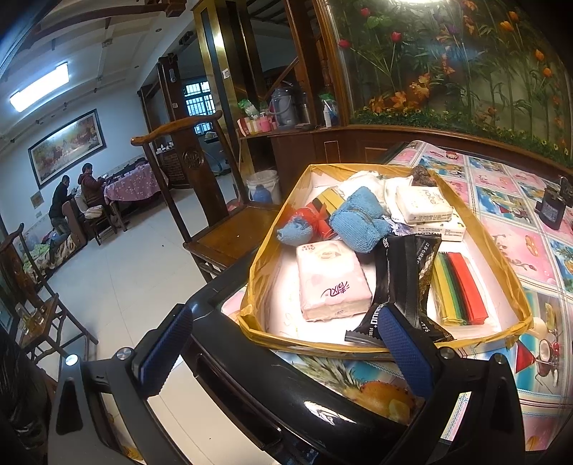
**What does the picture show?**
A yellow-rimmed tray of cloths, packets and other items sits on a table in a room with wooden chairs and people in the background.

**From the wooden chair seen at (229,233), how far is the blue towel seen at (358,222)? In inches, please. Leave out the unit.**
31.0

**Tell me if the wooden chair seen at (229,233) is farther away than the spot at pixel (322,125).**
No.

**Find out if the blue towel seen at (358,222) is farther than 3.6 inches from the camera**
Yes.

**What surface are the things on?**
They are on a table with a colorful, picture-patterned top and a dark edge.

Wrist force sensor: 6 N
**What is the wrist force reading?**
6 N

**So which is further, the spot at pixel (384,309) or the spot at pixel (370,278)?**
spot at pixel (370,278)

